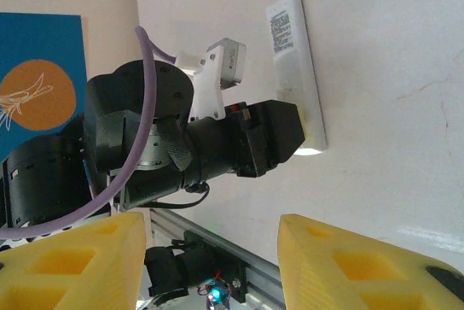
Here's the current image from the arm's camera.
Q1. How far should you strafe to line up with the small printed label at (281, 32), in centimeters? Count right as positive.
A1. 8.0

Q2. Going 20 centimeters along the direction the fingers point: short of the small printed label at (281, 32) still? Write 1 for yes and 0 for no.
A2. 1

